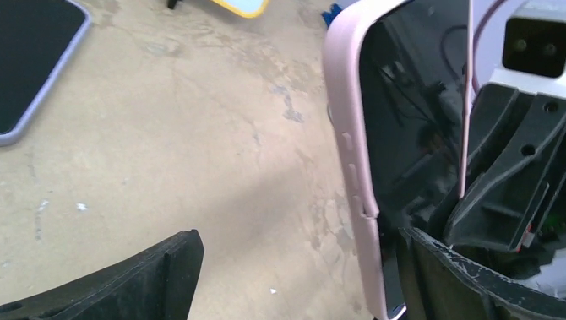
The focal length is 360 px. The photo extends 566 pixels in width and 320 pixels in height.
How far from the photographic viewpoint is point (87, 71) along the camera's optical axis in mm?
319

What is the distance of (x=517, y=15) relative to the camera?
8.84 inches

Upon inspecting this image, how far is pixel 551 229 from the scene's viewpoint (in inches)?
11.85

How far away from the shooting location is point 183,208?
309mm

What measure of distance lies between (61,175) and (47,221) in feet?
0.115

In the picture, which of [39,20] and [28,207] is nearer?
[28,207]

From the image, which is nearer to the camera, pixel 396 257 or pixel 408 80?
pixel 408 80

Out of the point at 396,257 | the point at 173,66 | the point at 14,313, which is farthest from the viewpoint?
the point at 173,66

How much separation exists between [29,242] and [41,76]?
121 millimetres

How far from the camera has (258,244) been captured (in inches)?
13.24

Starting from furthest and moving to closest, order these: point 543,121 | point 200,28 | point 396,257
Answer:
point 200,28 > point 543,121 > point 396,257

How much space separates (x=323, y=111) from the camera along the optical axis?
51.6 cm

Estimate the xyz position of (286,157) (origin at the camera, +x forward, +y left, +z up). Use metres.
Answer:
(0.419, -0.005, 0.002)

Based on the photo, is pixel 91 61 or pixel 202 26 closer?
pixel 91 61

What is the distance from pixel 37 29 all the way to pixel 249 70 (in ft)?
0.708

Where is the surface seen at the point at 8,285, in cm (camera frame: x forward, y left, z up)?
(21.8, 15.5, -7.2)

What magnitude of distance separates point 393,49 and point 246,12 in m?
0.385

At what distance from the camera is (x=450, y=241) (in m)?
0.181

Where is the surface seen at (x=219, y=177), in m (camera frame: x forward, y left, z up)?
(0.346, 0.058, -0.017)

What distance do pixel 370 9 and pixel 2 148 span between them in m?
0.259

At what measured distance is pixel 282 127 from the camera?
44.2cm

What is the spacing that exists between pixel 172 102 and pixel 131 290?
285mm

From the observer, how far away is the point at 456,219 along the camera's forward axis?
0.585 feet
